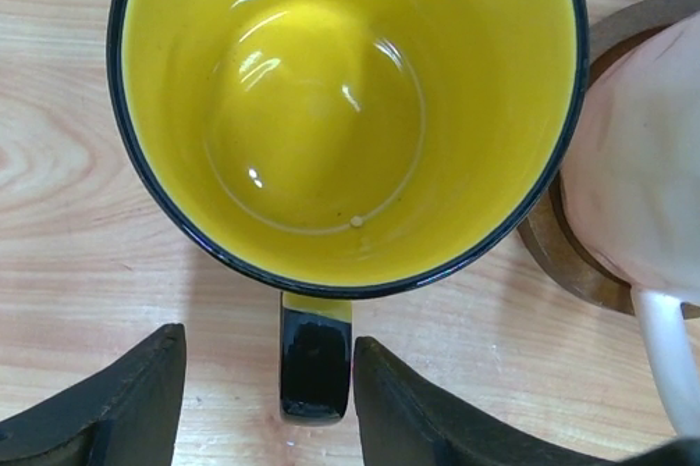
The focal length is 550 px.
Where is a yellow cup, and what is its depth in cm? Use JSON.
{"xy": [347, 110], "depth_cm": 14.7}
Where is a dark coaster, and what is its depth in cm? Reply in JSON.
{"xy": [547, 235], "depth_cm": 18.7}
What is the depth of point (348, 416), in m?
0.202
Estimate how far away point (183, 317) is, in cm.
19.8
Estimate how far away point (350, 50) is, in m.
0.142
